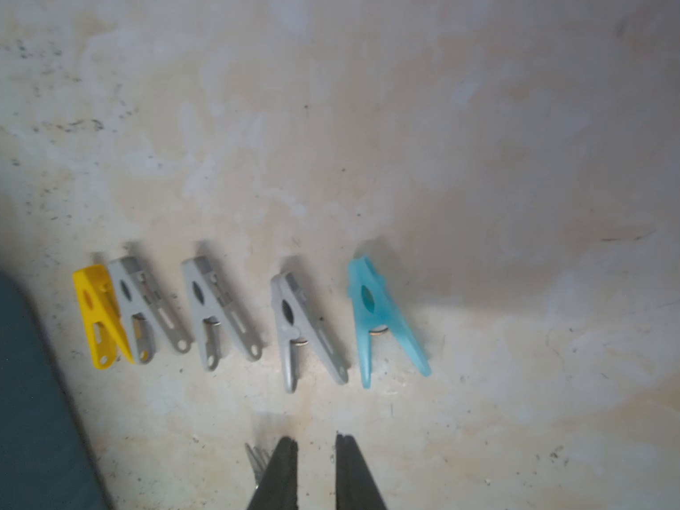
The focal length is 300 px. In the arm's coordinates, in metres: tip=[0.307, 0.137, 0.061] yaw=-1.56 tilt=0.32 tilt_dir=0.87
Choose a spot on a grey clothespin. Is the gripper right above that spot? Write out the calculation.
Grey clothespin: pixel (298, 325)
Where the gripper would land: (343, 359)
Gap right in the image ≈ -0.020 m
Gap up in the image ≈ 0.015 m
Image right, in the arm's axes = (cos(yaw), sin(yaw)) = (cos(-1.56), sin(-1.56)) = (0.011, -1.000)
Image up, in the arm's axes = (-sin(yaw), cos(yaw)) = (1.000, 0.011)
Move = gap right · image right + gap up · image up = -0.020 · (0.011, -1.000) + 0.015 · (1.000, 0.011) = (0.015, 0.020) m
Goal = tip + move = (0.307, 0.137) + (0.015, 0.020) = (0.322, 0.157) m
Length of the move = √(0.015² + 0.020²) = 0.025 m
Lined up (within 0.02 m)? 0.025 ≥ 0.02, so no
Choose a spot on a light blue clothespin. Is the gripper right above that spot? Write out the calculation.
Light blue clothespin: pixel (375, 312)
Where the gripper would land: (343, 359)
Gap right in the image ≈ 0.013 m
Gap up in the image ≈ 0.024 m
Image right, in the arm's axes = (cos(yaw), sin(yaw)) = (cos(-1.56), sin(-1.56)) = (0.011, -1.000)
Image up, in the arm's axes = (-sin(yaw), cos(yaw)) = (1.000, 0.011)
Move = gap right · image right + gap up · image up = 0.013 · (0.011, -1.000) + 0.024 · (1.000, 0.011) = (0.024, -0.013) m
Goal = tip + move = (0.307, 0.137) + (0.024, -0.013) = (0.331, 0.124) m
Length of the move = √(0.024² + (-0.013)²) = 0.027 m
Lined up (within 0.02 m)? 0.027 ≥ 0.02, so no
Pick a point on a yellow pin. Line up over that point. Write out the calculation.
Yellow pin: pixel (94, 290)
Where the gripper would land: (343, 359)
Gap right in the image ≈ -0.130 m
Gap up in the image ≈ 0.022 m
Image right, in the arm's axes = (cos(yaw), sin(yaw)) = (cos(-1.56), sin(-1.56)) = (0.011, -1.000)
Image up, in the arm's axes = (-sin(yaw), cos(yaw)) = (1.000, 0.011)
Move = gap right · image right + gap up · image up = -0.130 · (0.011, -1.000) + 0.022 · (1.000, 0.011) = (0.021, 0.130) m
Goal = tip + move = (0.307, 0.137) + (0.021, 0.130) = (0.328, 0.267) m
Length of the move = √(0.021² + 0.130²) = 0.132 m
Lined up before moving (within 0.02 m)? 0.132 ≥ 0.02, so no
